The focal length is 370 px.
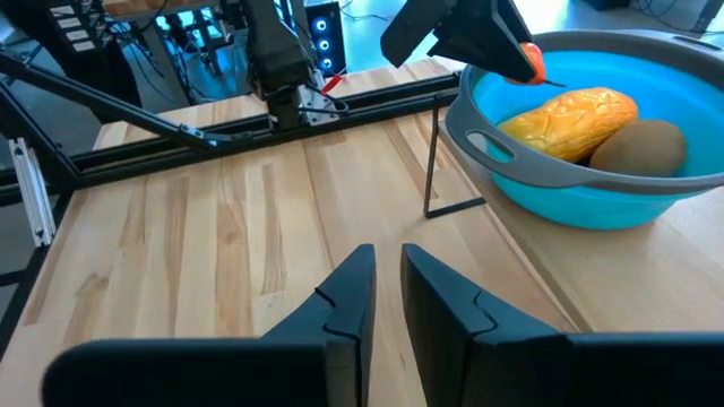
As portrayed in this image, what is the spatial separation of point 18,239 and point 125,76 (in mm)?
1380

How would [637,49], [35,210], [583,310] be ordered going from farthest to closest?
[35,210], [637,49], [583,310]

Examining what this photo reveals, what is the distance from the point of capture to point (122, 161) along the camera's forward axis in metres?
0.621

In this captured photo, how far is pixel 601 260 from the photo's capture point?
9.99 inches

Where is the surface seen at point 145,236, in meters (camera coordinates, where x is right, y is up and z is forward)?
(-0.295, -0.049, 0.507)

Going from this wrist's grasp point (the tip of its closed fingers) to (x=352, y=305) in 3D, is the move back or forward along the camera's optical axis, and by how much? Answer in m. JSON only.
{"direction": "back", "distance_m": 0.040}

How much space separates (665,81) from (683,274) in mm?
159

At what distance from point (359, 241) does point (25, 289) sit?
0.425 metres

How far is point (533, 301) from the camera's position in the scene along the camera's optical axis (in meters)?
0.393

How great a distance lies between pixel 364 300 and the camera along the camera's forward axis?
7.2 cm

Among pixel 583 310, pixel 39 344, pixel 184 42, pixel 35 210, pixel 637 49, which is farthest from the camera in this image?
pixel 184 42

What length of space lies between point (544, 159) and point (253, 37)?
42.8 centimetres

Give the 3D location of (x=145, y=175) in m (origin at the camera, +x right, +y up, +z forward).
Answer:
(-0.350, 0.041, 0.601)

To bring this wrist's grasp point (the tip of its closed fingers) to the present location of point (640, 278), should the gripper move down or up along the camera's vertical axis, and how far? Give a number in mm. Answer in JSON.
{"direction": "down", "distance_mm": 33}

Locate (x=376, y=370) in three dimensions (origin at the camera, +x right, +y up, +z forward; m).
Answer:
(0.016, -0.165, 0.359)

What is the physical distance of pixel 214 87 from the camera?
2386mm

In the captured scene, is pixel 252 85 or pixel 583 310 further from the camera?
pixel 252 85

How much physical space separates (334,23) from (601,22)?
197.8 cm

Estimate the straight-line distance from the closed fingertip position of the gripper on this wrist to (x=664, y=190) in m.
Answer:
0.177

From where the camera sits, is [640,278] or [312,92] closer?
[640,278]

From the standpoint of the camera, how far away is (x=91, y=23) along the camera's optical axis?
4.503 ft

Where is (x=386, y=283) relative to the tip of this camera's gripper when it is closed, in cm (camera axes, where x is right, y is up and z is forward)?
(2.0, -7.6, 31.5)

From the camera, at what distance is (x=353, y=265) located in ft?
0.295

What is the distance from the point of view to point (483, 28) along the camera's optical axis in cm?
25.0

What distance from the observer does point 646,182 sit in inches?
7.64

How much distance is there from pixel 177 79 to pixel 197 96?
0.779m

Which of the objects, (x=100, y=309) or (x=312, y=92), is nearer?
(x=100, y=309)
